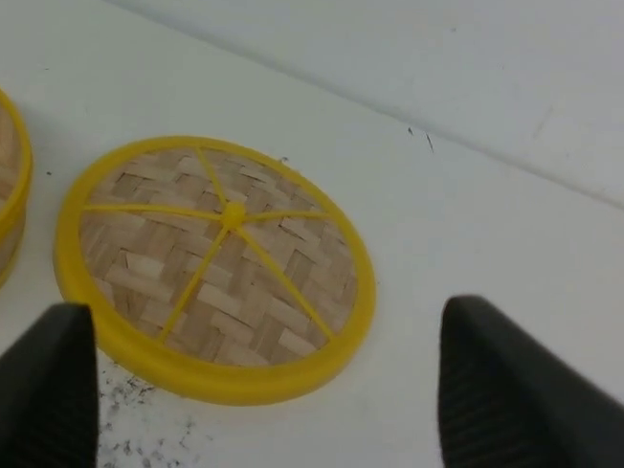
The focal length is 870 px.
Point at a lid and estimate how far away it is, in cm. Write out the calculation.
Pixel: (215, 263)
Opposite edges: (67, 198), (359, 344)
Span in the image = sqrt((359 - 67)^2 + (344 - 198)^2) = 326 px
Physical span: about 21.2 cm
Depth = focal length * physical span / span in the image = 870 * 21.2 / 326 = 56.6 cm
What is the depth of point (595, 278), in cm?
69.3
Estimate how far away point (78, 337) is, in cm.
10.4
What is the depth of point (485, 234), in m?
0.70
